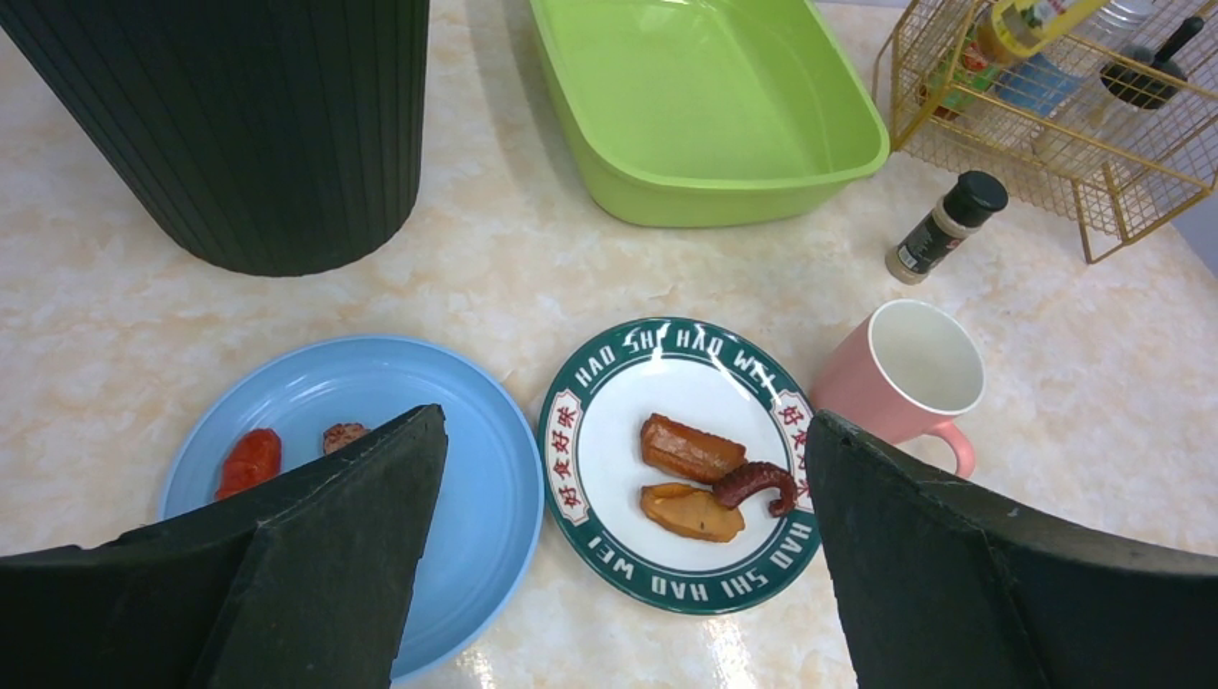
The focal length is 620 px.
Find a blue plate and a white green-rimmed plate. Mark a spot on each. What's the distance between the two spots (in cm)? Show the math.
Blue plate: at (352, 379), depth ≈ 38.5 cm
White green-rimmed plate: at (670, 366), depth ≈ 44.7 cm
Difference across the image ≈ 20.3 cm
Depth difference = 44.7 − 38.5 = 6.2 cm
Total distance = √(difference across the image² + depth difference²) = √(20.3² + 6.2²) = 21.2 cm
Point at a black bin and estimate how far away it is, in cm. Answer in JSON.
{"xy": [243, 101], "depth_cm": 28.7}
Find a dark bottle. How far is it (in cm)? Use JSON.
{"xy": [974, 200], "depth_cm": 47.2}
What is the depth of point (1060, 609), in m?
0.061
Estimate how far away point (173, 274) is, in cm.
40.3
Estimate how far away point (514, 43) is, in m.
0.591
